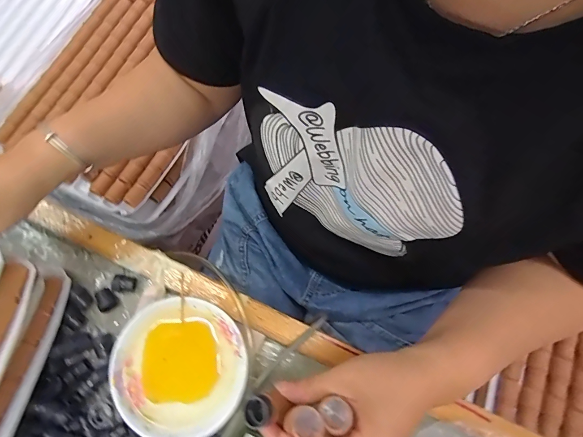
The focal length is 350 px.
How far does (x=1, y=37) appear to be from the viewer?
0.670m

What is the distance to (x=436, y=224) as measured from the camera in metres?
0.263

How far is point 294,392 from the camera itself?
10.58 inches

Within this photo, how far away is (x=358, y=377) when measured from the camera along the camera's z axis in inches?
10.65

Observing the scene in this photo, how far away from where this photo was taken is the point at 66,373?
0.339m

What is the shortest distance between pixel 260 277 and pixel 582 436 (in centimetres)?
49.5

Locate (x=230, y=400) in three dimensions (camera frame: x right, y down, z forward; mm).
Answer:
(-60, 177, 336)

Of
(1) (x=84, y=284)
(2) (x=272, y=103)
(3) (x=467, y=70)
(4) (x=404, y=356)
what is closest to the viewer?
(3) (x=467, y=70)

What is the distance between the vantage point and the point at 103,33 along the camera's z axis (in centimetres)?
63.7

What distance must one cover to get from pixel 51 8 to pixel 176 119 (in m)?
0.612

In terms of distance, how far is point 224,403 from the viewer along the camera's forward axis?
33.6 cm

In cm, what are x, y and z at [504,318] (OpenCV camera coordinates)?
(17.2, 8.2, 30.6)

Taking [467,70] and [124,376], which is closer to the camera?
[467,70]

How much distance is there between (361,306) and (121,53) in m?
0.604

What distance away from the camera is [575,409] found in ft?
1.782

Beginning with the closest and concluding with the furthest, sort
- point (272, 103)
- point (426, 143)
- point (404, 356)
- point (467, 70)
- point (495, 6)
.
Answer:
point (495, 6)
point (467, 70)
point (426, 143)
point (272, 103)
point (404, 356)

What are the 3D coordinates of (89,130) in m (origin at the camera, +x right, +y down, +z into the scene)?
(-0.192, -0.084, 0.316)

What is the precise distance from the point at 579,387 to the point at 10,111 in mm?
1001

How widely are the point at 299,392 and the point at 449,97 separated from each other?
0.734 ft

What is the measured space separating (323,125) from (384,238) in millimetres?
115

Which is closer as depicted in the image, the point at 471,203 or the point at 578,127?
the point at 578,127

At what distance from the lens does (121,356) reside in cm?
34.2
